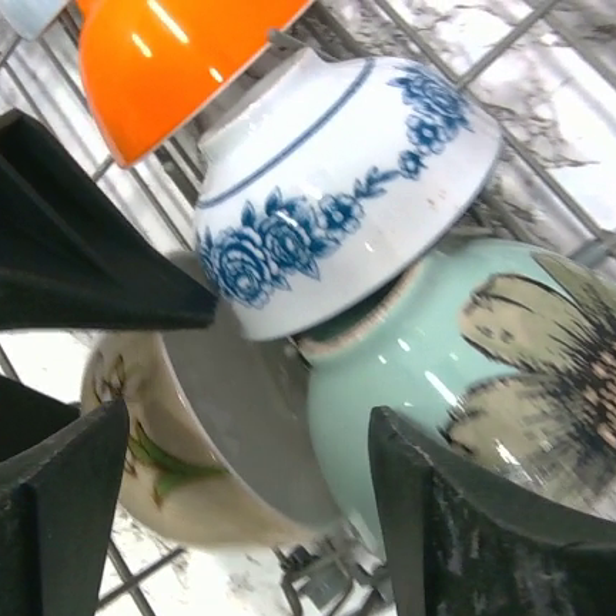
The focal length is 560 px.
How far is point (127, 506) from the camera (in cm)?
18.3
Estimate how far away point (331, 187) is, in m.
0.155
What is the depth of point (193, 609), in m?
0.340
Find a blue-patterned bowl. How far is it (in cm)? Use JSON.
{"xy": [347, 164], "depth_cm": 15.4}
